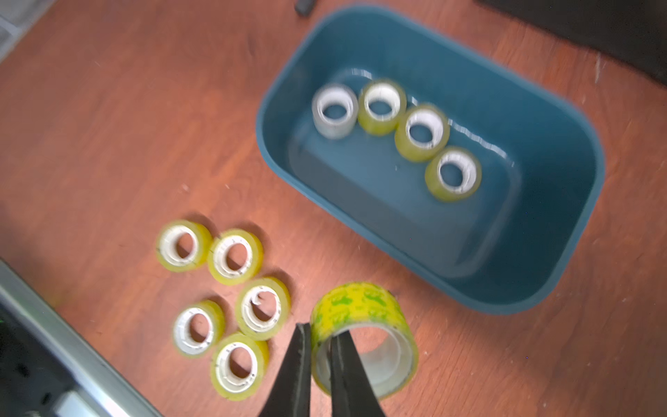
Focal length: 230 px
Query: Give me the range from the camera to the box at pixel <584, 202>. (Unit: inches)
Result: 6.5 inches
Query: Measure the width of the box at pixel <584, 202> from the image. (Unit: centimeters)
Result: 16.7 centimeters
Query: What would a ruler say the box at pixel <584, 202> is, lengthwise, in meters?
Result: 0.247 meters
